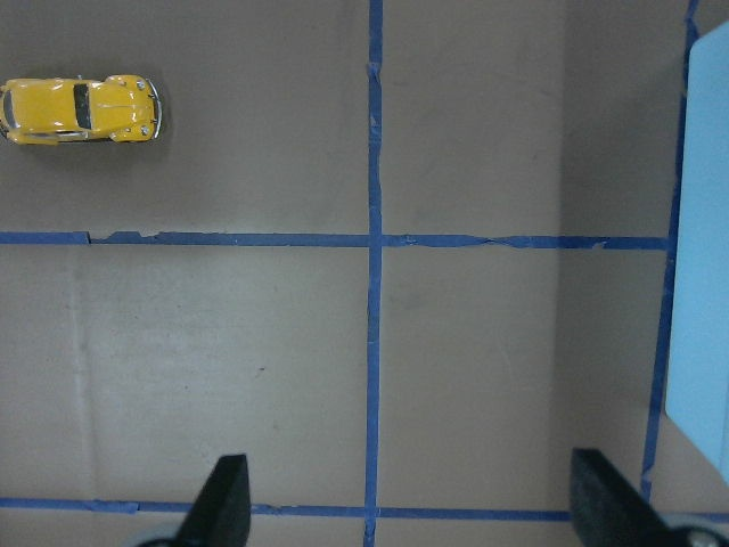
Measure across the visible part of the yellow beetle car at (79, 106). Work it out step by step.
Physical size ~ 4.4 cm
Opposite edges: (79, 77), (81, 140)
Size in the image = sqrt((81 - 79)**2 + (140 - 77)**2) = 63 px
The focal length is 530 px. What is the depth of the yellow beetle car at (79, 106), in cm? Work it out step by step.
Depth = focal length * physical size / size in the image = 530 * 4.4 / 63 = 37.0 cm
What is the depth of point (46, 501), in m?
0.475
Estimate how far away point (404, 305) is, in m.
0.436
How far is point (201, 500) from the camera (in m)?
0.121
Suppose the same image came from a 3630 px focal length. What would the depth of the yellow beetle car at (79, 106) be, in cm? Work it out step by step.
Depth = focal length * physical size / size in the image = 3630 * 4.4 / 63 = 253.5 cm
